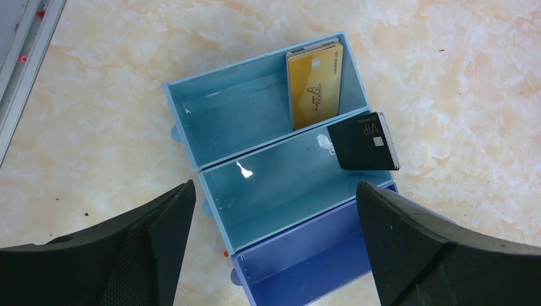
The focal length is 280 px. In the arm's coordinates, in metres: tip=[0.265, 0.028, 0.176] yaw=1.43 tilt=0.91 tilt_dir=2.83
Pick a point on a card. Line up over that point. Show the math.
Card: at (314, 66)
Spot straight below the gripper: (245, 173)
Error right in the picture ≈ 0.057 m
Error up in the picture ≈ 0.101 m
Picture right, in the arm's axes = (cos(yaw), sin(yaw)) = (cos(1.43), sin(1.43)) = (0.140, 0.990)
Picture up, in the arm's axes = (-sin(yaw), cos(yaw)) = (-0.990, 0.140)
Move = error right × picture right + error up × picture up = 0.057 × (0.140, 0.990) + 0.101 × (-0.990, 0.140) = (-0.092, 0.071) m
Target = tip + move = (0.265, 0.028) + (-0.092, 0.071) = (0.173, 0.099) m
Length of the move = √((-0.092)² + 0.071²) = 0.116 m
Lined up to begin with (within 0.02 m)? 0.116 ≥ 0.02, so no
